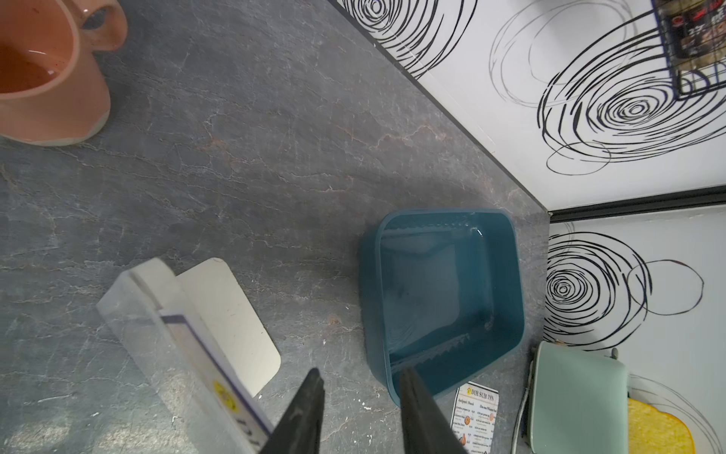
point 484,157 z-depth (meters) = 0.605
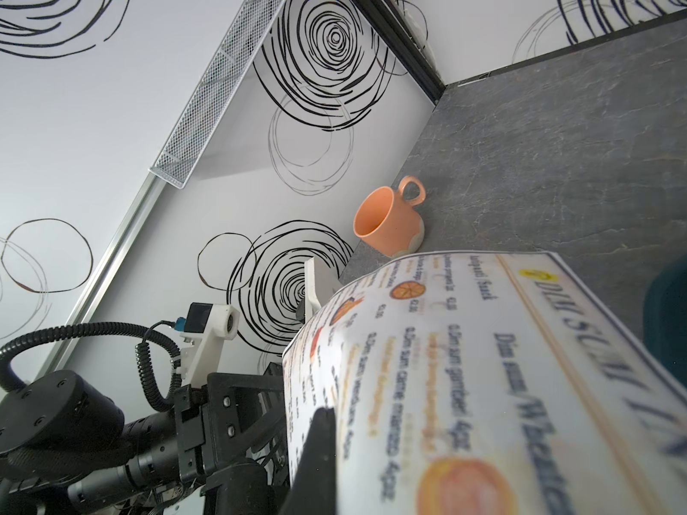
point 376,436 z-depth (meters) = 0.063
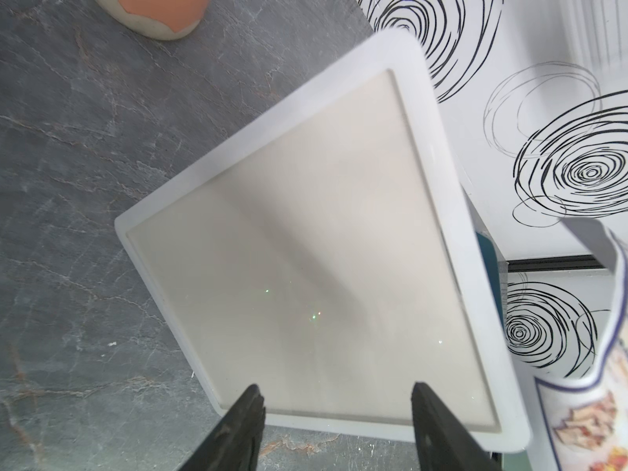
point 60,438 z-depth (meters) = 0.173
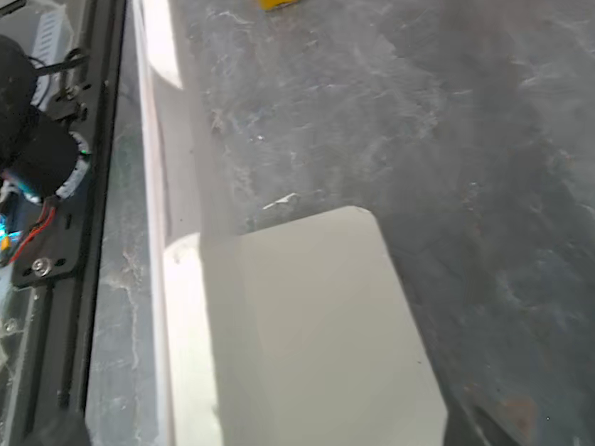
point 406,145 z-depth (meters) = 0.335
